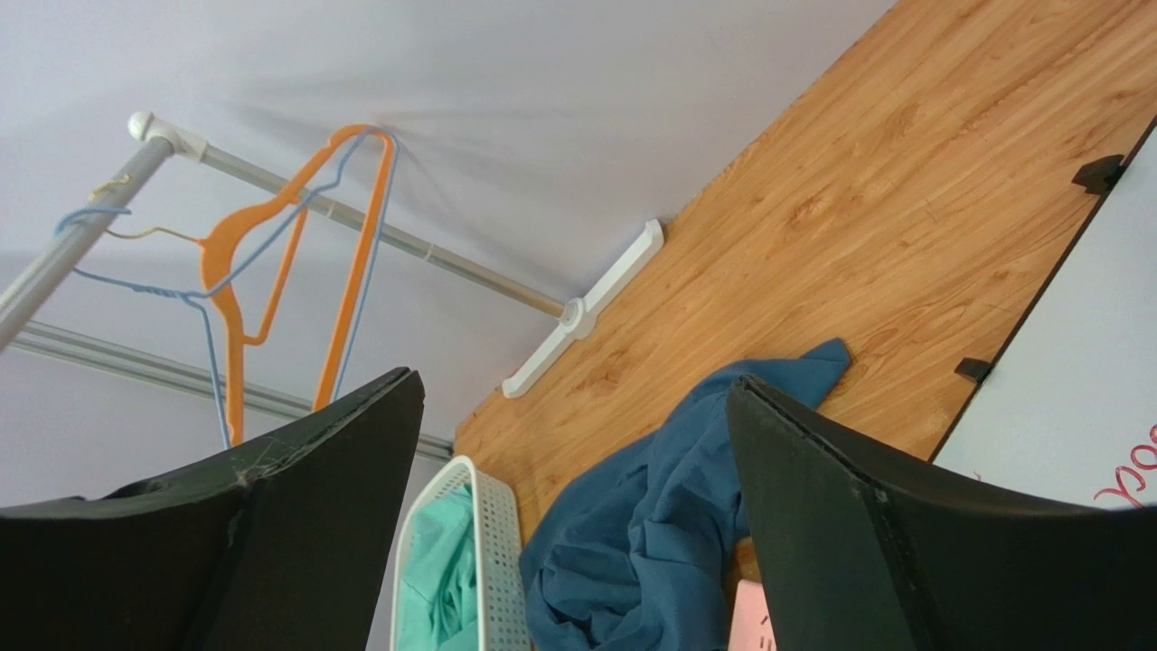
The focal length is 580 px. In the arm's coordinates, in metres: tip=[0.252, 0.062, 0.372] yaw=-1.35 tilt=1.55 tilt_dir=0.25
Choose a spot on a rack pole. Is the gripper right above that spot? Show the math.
Rack pole: at (38, 281)
Where the gripper would land: (1096, 593)
Offset right in the image ≈ -0.326 m
Offset up in the image ≈ 0.170 m
Image right, in the arm's axes = (cos(yaw), sin(yaw)) = (cos(-1.35), sin(-1.35)) = (0.219, -0.976)
Image up, in the arm's axes = (-sin(yaw), cos(yaw)) = (0.976, 0.219)
Move = offset right * image right + offset up * image up = -0.326 * (0.219, -0.976) + 0.170 * (0.976, 0.219) = (0.095, 0.355) m
New position = tip + move = (0.252, 0.062) + (0.095, 0.355) = (0.347, 0.417) m
Length of the move = sqrt(0.095^2 + 0.355^2) = 0.367 m
Lined up (within 0.02 m)? 0.367 >= 0.02, so no
